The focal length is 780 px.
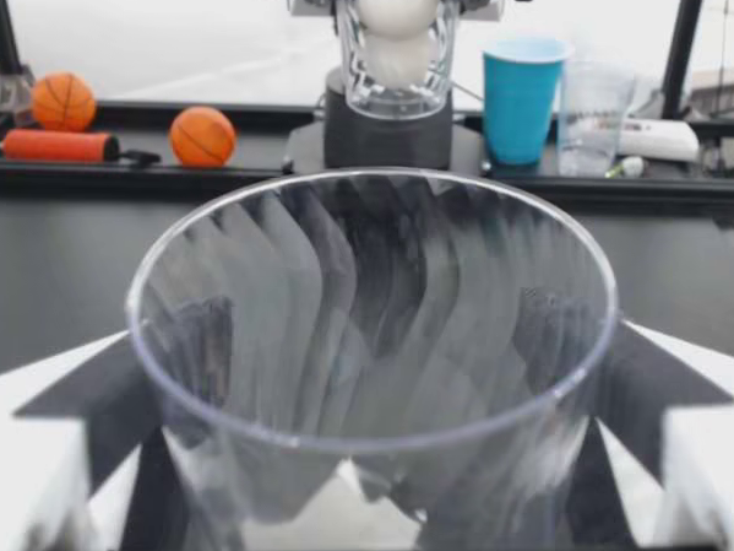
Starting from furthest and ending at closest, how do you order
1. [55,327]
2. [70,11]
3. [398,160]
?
[70,11], [398,160], [55,327]

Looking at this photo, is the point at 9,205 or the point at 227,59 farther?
the point at 227,59

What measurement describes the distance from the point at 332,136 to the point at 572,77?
0.254 m

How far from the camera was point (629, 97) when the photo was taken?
2.483 ft

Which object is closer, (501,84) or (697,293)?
(697,293)

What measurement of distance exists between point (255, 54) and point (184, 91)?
0.112 m

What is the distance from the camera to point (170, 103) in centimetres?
89.2

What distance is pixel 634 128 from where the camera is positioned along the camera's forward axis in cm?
84.0

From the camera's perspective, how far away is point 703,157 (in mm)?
841

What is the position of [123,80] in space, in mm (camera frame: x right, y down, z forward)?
(-298, -239, 960)

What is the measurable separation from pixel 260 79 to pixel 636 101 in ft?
1.551

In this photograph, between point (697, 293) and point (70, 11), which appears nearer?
point (697, 293)

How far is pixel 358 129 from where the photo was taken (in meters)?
0.693

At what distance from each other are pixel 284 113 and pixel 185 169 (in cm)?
16.5

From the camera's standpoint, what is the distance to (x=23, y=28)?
877 mm

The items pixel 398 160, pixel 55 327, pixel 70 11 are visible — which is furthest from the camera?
pixel 70 11

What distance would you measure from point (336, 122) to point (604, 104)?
10.45 inches

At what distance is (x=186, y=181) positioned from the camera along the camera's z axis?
755mm

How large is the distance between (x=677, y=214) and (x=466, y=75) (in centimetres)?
37.8

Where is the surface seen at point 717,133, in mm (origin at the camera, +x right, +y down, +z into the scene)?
(393, -160, 868)

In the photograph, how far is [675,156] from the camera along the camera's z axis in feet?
2.708

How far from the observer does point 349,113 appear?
694mm

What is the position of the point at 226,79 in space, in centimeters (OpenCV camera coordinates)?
(-18.2, -25.4, 101.6)
